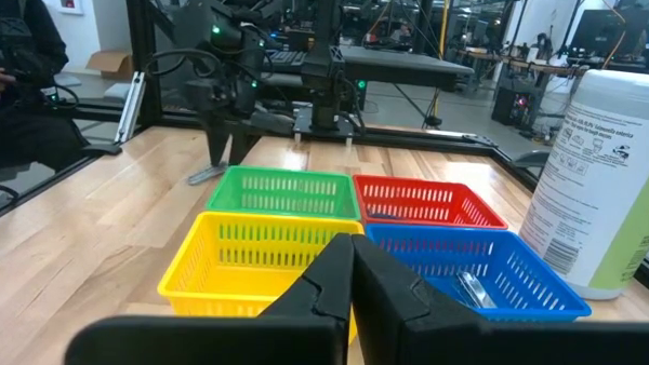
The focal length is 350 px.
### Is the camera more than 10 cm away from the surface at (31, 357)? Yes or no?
Yes.

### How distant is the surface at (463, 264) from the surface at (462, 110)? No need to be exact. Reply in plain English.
Looks like 523 cm.

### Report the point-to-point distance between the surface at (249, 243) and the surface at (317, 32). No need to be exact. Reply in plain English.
Looks like 48 cm.

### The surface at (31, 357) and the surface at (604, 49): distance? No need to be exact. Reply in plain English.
My estimate is 490 cm.

